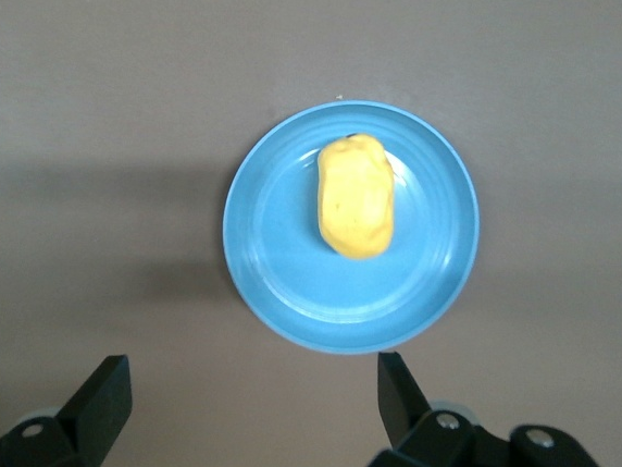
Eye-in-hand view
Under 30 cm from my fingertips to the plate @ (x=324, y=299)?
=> Yep
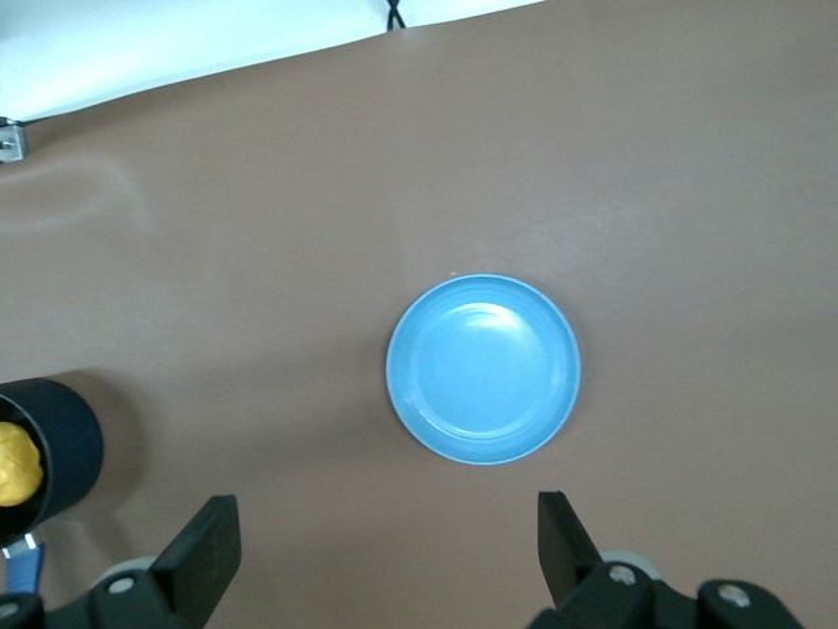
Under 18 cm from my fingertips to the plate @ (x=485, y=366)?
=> Nope
